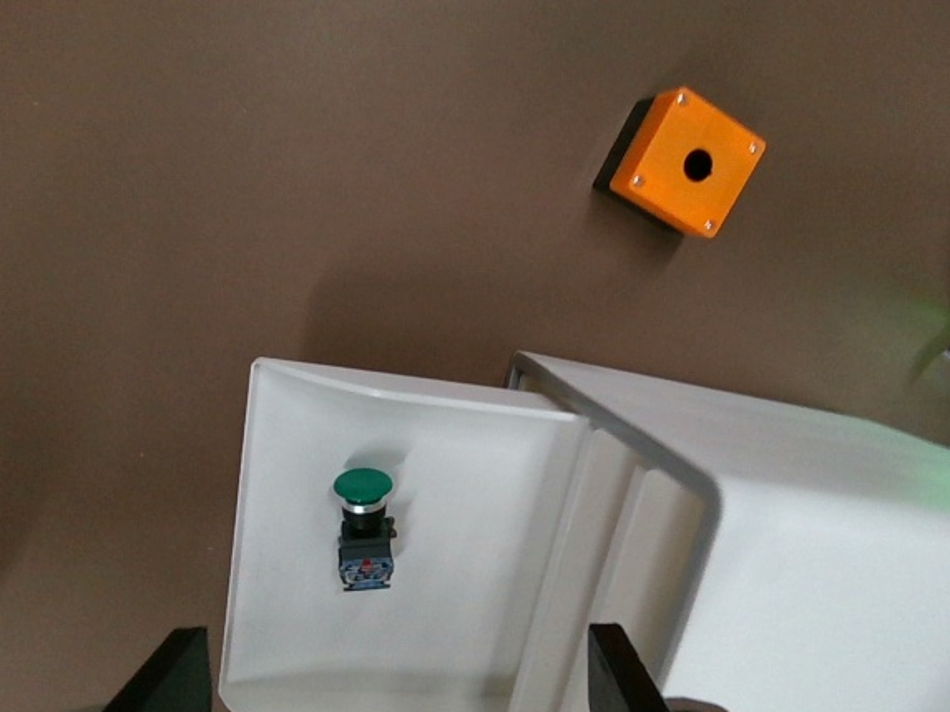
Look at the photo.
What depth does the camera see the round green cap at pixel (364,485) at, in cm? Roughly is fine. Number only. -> 42
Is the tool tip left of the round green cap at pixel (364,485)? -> nope
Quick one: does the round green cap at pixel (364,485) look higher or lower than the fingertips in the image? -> higher
